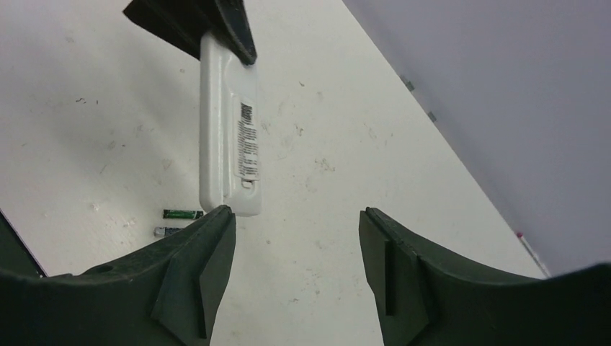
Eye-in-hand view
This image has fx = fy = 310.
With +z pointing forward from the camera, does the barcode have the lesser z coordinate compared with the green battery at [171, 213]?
Yes
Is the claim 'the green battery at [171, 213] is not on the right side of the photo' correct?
Yes
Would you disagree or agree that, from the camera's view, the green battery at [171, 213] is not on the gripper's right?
Agree
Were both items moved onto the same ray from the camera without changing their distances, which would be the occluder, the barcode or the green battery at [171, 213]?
The barcode
